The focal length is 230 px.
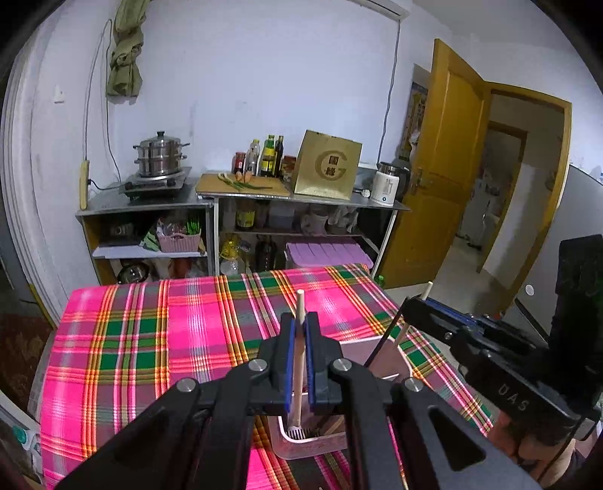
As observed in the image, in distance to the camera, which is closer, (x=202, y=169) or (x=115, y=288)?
(x=115, y=288)

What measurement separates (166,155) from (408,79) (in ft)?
5.645

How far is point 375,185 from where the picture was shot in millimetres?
1214

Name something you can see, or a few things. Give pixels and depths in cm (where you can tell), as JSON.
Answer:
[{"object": "plaid tablecloth", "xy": [151, 339], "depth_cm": 33.1}, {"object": "steamer pot", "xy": [161, 155], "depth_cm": 88.1}, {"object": "pink utensil basket", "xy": [313, 449], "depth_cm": 19.5}, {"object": "gold box", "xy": [328, 166], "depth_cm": 102.8}, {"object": "yellow door", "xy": [441, 170], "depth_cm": 129.7}, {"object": "pale wooden chopstick", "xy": [300, 302]}]

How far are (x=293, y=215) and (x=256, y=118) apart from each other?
675 mm

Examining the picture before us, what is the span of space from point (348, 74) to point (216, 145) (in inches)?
38.70

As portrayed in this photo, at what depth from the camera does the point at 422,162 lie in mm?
1225

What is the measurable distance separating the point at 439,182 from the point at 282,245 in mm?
1210

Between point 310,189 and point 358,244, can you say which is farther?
point 358,244

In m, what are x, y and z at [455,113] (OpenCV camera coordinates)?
(1.073, -0.990, 1.068)

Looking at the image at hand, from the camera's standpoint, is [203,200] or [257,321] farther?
[203,200]

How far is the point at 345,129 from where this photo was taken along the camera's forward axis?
1.366 meters

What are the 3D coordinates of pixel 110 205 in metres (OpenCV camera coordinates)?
(-0.878, -0.250, 0.800)

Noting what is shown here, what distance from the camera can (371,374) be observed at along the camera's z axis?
73 mm

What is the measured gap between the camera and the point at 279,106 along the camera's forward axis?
3.884 ft

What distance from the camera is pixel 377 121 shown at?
137.3 centimetres

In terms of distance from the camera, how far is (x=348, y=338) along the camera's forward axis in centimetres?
42.4

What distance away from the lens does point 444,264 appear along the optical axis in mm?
2381
